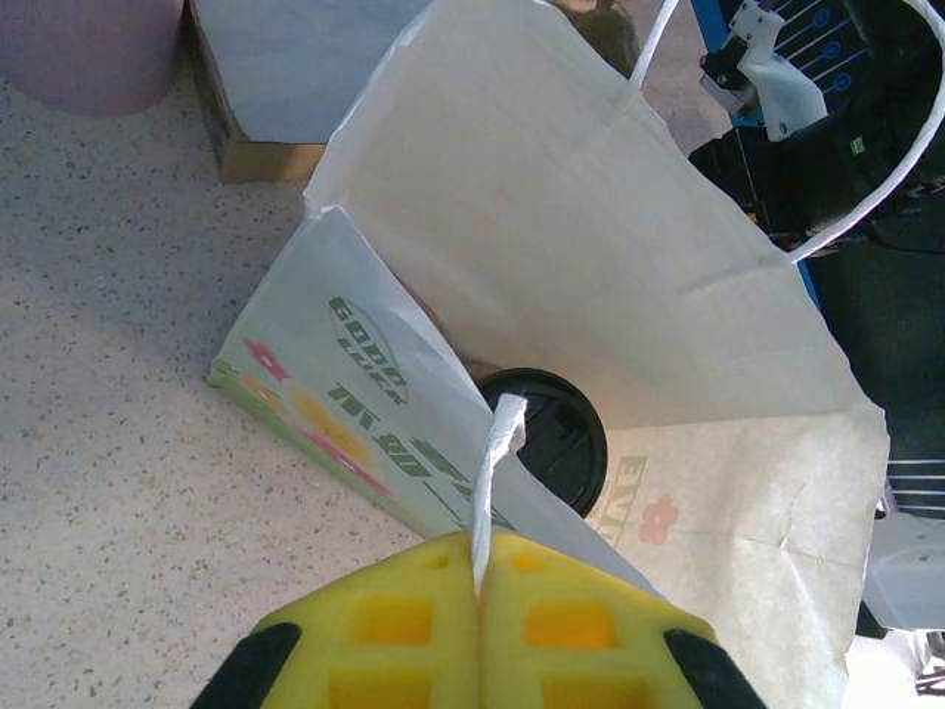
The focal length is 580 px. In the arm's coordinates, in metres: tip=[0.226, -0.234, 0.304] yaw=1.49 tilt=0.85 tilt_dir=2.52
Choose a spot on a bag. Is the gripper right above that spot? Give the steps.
Bag: pixel (591, 222)
Spot straight below the gripper: (232, 506)
Gap right in the image: about 0.104 m
Gap up in the image: about 0.122 m
Image right, in the arm's axes = (cos(yaw), sin(yaw)) = (cos(1.49), sin(1.49)) = (0.081, 0.997)
Image up, in the arm's axes = (-sin(yaw), cos(yaw)) = (-0.997, 0.081)
Move = gap right * image right + gap up * image up = 0.104 * (0.081, 0.997) + 0.122 * (-0.997, 0.081) = (-0.113, 0.114) m
New position = tip + move = (0.226, -0.234) + (-0.113, 0.114) = (0.113, -0.120) m
Distance to move = sqrt((-0.113)^2 + 0.114^2) = 0.161 m
Lined up (within 0.02 m)? 0.161 >= 0.02, so no
